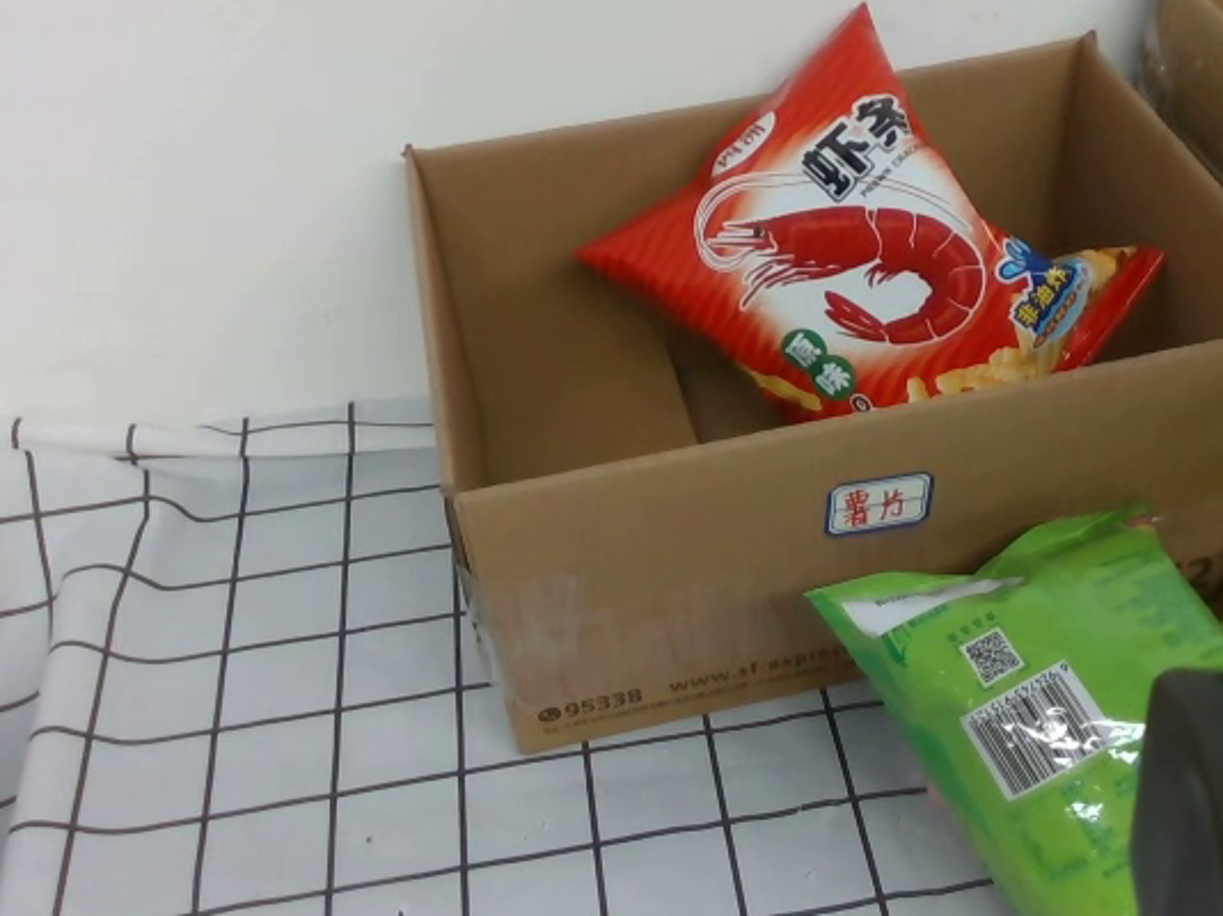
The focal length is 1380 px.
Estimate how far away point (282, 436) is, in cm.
66.9
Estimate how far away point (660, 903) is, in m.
0.497
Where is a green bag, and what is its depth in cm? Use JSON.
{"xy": [1013, 701], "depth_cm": 42.8}
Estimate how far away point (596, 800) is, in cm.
52.8
